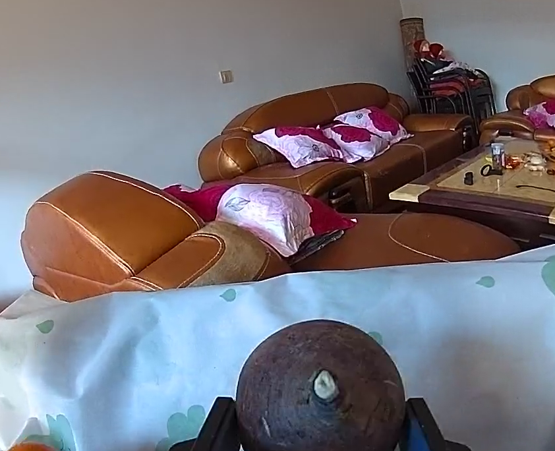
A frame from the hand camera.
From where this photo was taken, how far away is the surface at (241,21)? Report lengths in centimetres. 274.5 centimetres
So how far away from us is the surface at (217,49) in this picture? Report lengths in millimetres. 2643 millimetres
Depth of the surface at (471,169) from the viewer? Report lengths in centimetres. 169.1 centimetres
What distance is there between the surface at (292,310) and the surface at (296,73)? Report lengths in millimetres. 3213 millimetres
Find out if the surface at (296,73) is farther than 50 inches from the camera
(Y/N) Y
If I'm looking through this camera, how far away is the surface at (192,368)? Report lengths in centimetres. 19.9 centimetres
